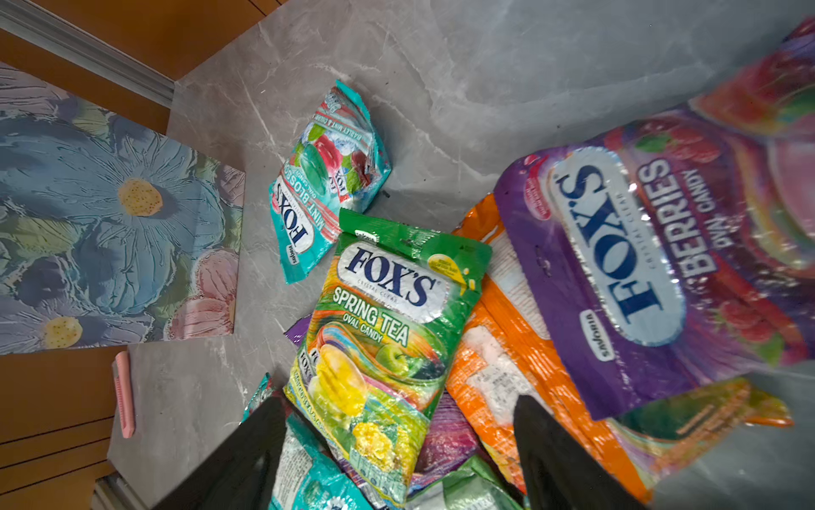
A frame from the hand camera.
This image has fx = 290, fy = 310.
[request] If the arm drove the camera straight at either of the orange packet at <498, 353> or the teal mint packet at <327, 176> at the same speed, which would leave less time to stop before impact?
[reply] The orange packet
[request] If this image loads line by line from the bottom up, which of the orange packet at <498, 353> or the teal mint packet at <327, 176> appears on screen first?
[reply] The orange packet
[request] If a person described the teal mint packet at <327, 176> as being to the left of the orange packet at <498, 353> here, did they make an error?
[reply] No
[request] Suppose something hits the teal mint packet at <327, 176> on the side opposite the orange packet at <498, 353>. Does the teal mint packet at <327, 176> move right or left in the image?
[reply] Right
